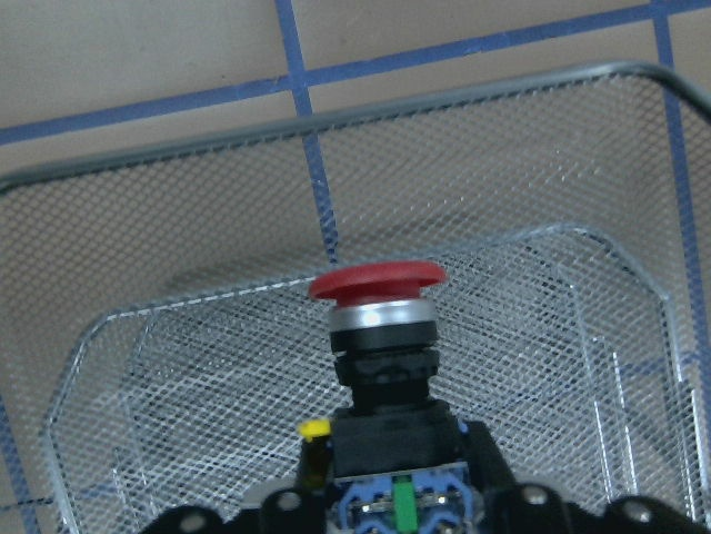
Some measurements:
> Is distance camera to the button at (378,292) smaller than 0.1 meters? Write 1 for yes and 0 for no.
0
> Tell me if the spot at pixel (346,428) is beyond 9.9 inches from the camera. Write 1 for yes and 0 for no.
0
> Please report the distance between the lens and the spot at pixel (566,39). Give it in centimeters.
about 32.9 centimeters
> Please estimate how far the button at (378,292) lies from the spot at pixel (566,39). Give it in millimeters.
about 261 millimeters
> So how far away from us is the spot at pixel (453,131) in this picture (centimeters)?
about 33.1 centimeters
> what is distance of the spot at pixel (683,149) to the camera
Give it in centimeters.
about 33.9 centimeters
